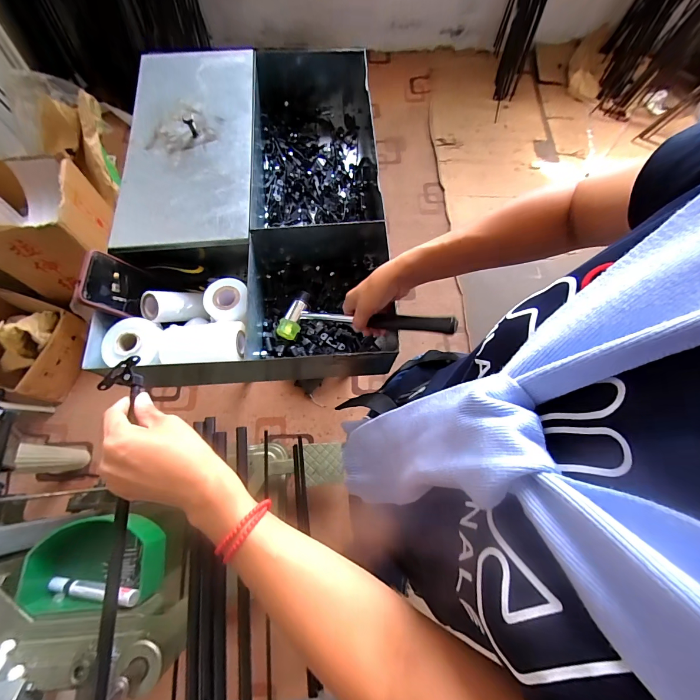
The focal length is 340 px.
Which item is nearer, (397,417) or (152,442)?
(152,442)

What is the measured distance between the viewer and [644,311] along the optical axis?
0.509ft

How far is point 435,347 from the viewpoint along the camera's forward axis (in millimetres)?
1465

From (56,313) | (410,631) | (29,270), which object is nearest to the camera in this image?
(410,631)

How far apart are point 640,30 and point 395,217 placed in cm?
164.4

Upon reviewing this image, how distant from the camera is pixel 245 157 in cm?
51.5

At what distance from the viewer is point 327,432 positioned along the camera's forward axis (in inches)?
52.02

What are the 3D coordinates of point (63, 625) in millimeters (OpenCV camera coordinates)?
(-298, 286, 352)

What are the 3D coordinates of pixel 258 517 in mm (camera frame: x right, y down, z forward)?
(-72, 131, 264)

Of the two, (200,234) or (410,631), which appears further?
(200,234)

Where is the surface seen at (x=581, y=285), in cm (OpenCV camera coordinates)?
(12.8, -3.6, 18.7)

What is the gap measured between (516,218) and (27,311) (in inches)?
66.49

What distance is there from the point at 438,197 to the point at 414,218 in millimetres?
171

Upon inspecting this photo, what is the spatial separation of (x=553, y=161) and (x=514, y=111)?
423 millimetres

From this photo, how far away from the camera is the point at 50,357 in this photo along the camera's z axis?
3.787 ft

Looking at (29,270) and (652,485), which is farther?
(29,270)

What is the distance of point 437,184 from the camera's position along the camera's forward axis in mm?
1746

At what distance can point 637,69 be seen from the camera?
67.85 inches

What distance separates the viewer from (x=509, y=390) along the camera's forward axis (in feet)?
0.610

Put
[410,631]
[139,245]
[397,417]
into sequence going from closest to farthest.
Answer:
1. [410,631]
2. [397,417]
3. [139,245]

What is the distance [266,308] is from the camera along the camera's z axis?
1.878 feet

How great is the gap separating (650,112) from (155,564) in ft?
9.662

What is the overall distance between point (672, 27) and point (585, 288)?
2426 millimetres
